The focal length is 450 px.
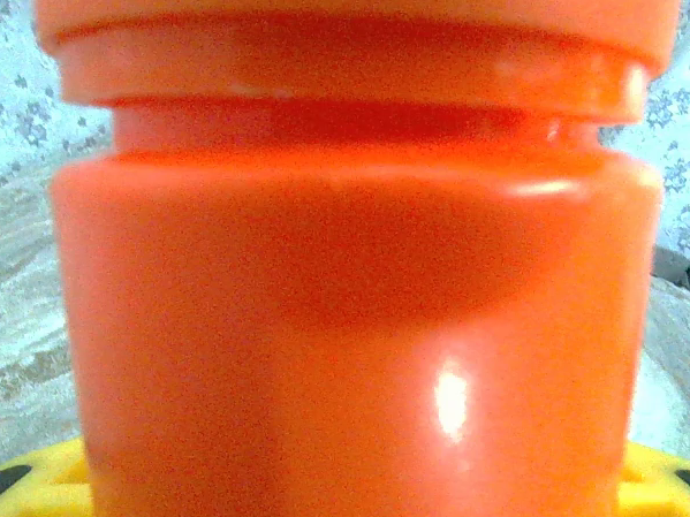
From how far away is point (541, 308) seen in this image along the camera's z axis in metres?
0.05

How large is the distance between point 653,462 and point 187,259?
69 millimetres

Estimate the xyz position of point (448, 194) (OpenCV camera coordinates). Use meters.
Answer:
(0.010, -0.006, 0.042)

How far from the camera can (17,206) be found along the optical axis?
0.43 metres

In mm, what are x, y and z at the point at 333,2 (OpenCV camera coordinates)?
(-1, -23, 39)

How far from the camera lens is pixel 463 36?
41mm

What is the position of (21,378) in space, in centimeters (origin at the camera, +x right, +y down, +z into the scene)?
(-22.6, 8.4, 31.2)

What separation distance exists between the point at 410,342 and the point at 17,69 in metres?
0.56

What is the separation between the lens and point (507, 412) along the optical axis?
0.05 meters

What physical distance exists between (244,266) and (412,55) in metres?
0.03

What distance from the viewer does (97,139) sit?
55.6 centimetres

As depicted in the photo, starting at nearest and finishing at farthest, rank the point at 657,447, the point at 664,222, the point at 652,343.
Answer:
the point at 657,447 < the point at 652,343 < the point at 664,222

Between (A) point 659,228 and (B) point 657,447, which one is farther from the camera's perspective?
(A) point 659,228

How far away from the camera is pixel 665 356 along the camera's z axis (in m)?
0.45

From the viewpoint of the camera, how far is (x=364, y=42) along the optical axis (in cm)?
4.1

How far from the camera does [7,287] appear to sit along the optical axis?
365 mm

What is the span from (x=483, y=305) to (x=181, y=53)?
38 millimetres

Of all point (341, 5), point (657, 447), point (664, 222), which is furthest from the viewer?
point (664, 222)

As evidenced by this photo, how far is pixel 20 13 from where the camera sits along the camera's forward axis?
42.5 centimetres

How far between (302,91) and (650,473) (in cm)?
6.7

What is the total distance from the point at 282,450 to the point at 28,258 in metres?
0.44

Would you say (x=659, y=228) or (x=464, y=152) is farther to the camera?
(x=659, y=228)

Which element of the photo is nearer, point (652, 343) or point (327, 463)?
point (327, 463)
